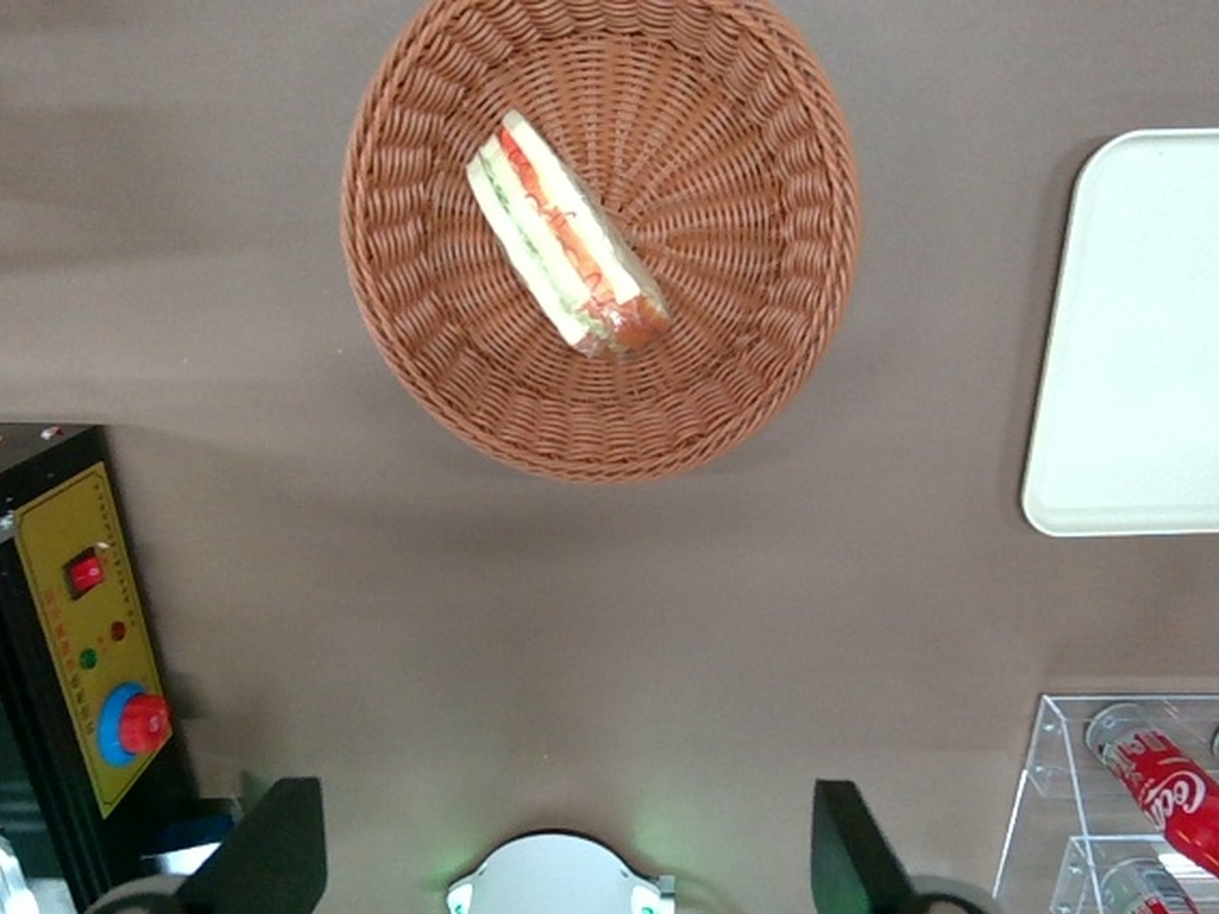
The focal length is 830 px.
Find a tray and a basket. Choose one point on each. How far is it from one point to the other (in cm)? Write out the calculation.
Tray: at (1181, 325), depth: about 54.5 cm
Basket: at (428, 344), depth: about 51.6 cm
Offset in the image plane: about 48.9 cm
Depth offset = 54.5 - 51.6 = 2.9 cm
Distance = sqrt(offset in the image plane^2 + depth offset^2) = sqrt(48.9^2 + 2.9^2) = 49.0 cm
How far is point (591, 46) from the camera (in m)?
0.47
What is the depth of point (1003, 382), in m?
0.56
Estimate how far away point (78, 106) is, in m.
0.49
